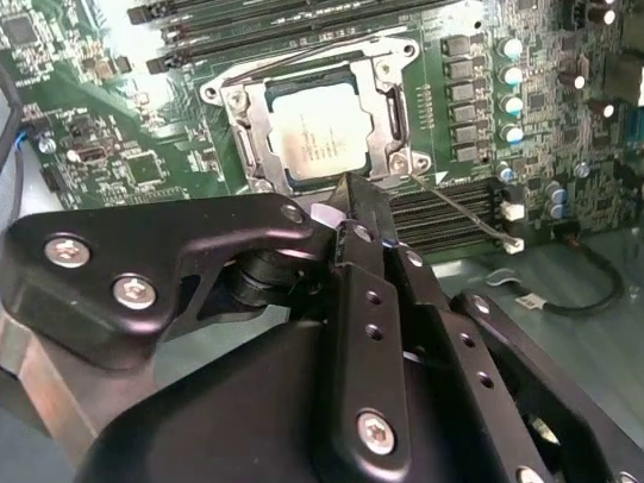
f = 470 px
How far does the cpu at (318, 137) lie from the point of view of this shot? Round it. 23 cm.
What's the camera depth reading for the motherboard at (67, 121)? Round it. 23 cm.
Could you estimate how far the spot at pixel (155, 408) is from the camera? Round it. 6 cm.
Does the spot at pixel (455, 233) appear closer to the camera than the spot at pixel (611, 315) in this picture? Return a boolean. False
i need the depth for the spot at pixel (335, 232)
Round it. 13 cm.
